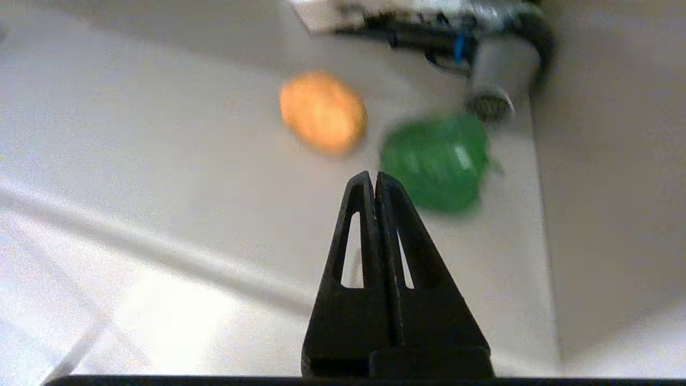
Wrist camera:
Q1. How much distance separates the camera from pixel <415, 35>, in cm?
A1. Approximately 46.1 cm.

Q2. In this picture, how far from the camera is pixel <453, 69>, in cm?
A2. Pixel <453, 69> sits about 44.0 cm away.

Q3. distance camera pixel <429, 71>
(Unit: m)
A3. About 0.438 m.

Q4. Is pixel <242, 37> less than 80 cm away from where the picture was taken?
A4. Yes

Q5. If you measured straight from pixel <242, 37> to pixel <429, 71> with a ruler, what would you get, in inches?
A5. approx 9.8 in

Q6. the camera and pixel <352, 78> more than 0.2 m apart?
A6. Yes

